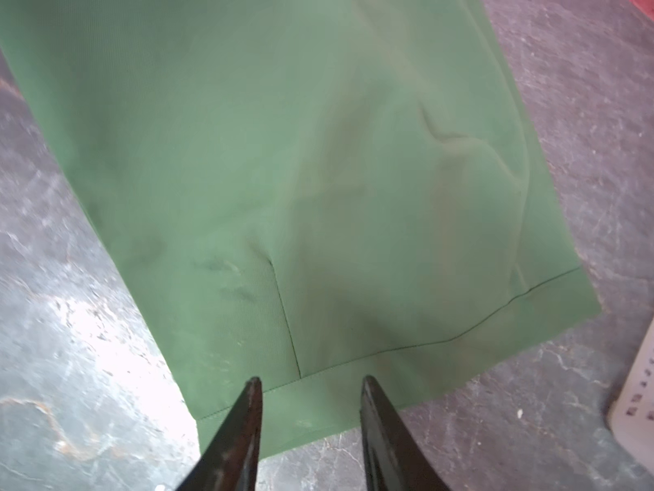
how far away is the point at <216, 222> from the camera in this shot
(in centimeters)
About 19.1 centimeters

Compute the depth of the point at <296, 199> in camera coordinates. (in centimeters)
About 18.9 centimeters

From the camera's point of view, which is nearer: the point at <221, 130> or the point at <556, 177>?
The point at <221, 130>

How far away does the point at <262, 162> sit from the point where this was shot in centimeters?
About 19.0 centimeters

If I'm looking through this camera, how far away is the point at <198, 409> in centimeters?
About 18.4 centimeters

Determine whether the point at <160, 328> is located at a distance greater than 34 centimeters from the camera. Answer yes or no.
No

